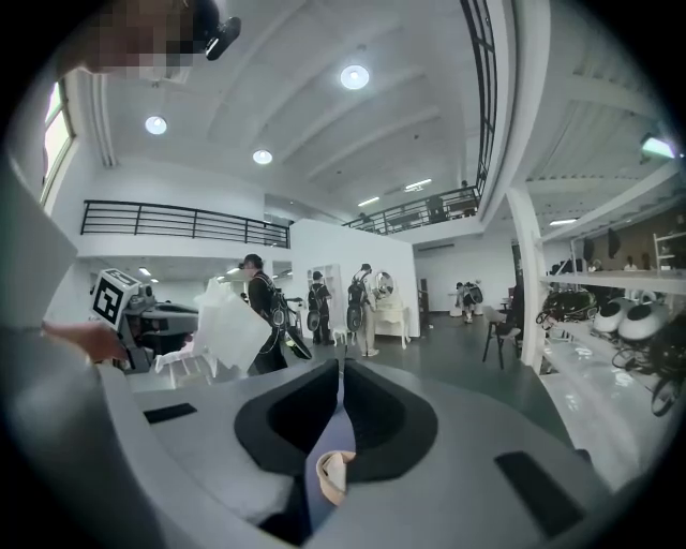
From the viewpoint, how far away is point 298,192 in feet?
19.368

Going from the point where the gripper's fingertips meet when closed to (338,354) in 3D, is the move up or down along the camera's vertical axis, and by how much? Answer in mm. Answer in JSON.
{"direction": "down", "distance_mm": 1434}

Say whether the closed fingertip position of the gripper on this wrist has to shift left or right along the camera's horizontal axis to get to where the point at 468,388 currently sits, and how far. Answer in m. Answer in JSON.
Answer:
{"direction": "right", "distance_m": 1.423}

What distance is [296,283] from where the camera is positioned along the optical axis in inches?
194.11

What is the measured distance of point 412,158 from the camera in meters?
4.950

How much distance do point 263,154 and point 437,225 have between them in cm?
521.9

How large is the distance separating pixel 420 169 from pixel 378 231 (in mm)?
3389

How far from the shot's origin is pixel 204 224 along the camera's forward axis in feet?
11.318

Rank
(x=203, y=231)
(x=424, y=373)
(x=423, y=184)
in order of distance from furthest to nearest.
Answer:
(x=423, y=184) → (x=203, y=231) → (x=424, y=373)

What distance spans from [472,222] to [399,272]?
2.617m

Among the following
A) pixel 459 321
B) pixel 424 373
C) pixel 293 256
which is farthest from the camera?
pixel 293 256

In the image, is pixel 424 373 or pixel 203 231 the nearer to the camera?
pixel 424 373

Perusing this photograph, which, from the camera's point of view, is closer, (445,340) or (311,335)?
(445,340)

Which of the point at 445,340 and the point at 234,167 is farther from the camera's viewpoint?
the point at 234,167

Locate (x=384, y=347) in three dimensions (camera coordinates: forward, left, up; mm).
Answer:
(2974, -805, -1393)

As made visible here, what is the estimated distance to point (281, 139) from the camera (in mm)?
3966

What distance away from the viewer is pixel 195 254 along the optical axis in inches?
124.54

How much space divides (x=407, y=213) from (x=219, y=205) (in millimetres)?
5870

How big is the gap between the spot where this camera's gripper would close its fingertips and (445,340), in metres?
3.647

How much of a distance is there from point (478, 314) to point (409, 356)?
11.457 feet

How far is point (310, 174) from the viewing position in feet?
18.908

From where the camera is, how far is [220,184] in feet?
12.961

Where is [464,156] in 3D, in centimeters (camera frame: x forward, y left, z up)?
(375.2, -391.8, 390.9)

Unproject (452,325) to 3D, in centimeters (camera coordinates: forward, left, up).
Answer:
(365.0, -285.1, -126.1)

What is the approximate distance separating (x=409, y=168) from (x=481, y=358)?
6693 millimetres

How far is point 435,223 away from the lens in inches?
159.03

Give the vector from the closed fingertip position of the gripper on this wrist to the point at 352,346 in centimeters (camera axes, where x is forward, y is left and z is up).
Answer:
(313.0, -19.3, -141.5)
